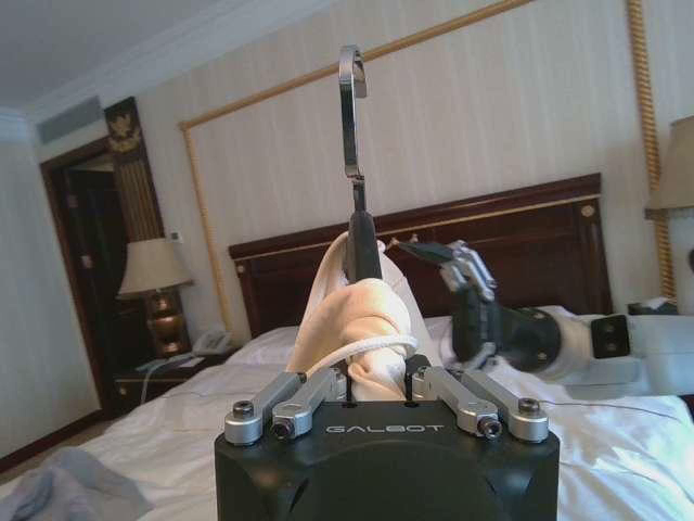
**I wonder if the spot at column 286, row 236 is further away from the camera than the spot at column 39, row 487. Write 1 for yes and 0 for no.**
1

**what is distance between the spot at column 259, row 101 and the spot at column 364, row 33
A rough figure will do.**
0.7 m

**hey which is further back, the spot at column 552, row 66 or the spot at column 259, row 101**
The spot at column 259, row 101

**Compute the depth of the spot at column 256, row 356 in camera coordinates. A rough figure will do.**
2.1 m

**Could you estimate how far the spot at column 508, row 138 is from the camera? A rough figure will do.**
1.9 m

